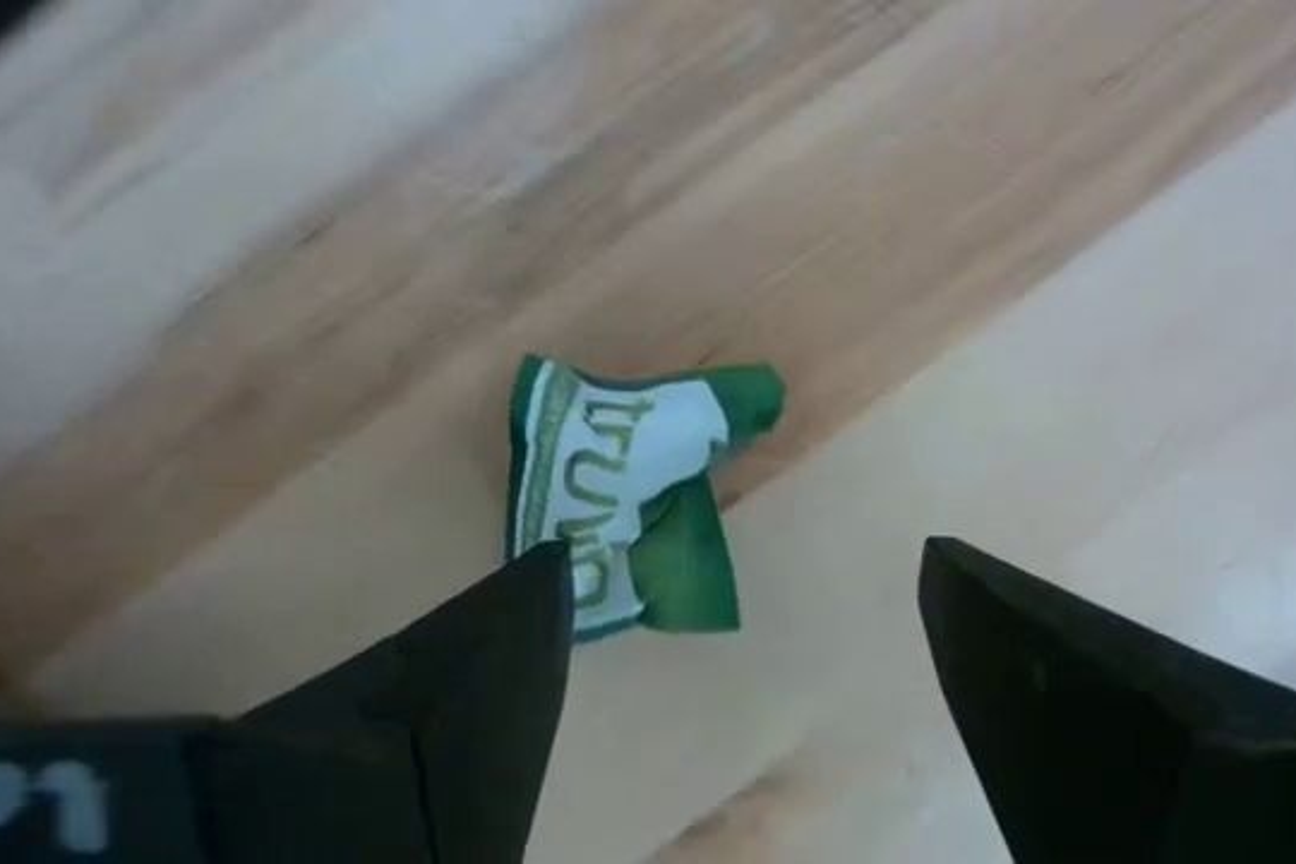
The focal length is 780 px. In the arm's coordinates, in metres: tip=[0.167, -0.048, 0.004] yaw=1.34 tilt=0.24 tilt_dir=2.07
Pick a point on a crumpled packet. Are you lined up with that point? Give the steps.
Crumpled packet: at (627, 493)
Where the gripper would land: (717, 525)
Offset right in the picture ≈ -0.015 m
Offset up in the picture ≈ 0.007 m
Picture right, in the arm's axes = (cos(yaw), sin(yaw)) = (cos(1.34), sin(1.34)) = (0.229, 0.973)
Picture up, in the arm's axes = (-sin(yaw), cos(yaw)) = (-0.973, 0.229)
Move = offset right × picture right + offset up × picture up = -0.015 × (0.229, 0.973) + 0.007 × (-0.973, 0.229) = (-0.010, -0.013) m
Target = tip + move = (0.167, -0.048) + (-0.010, -0.013) = (0.157, -0.061) m
Distance to move = √((-0.010)² + (-0.013)²) = 0.016 m
Lined up (within 0.02 m)? 0.016 < 0.02, so yes
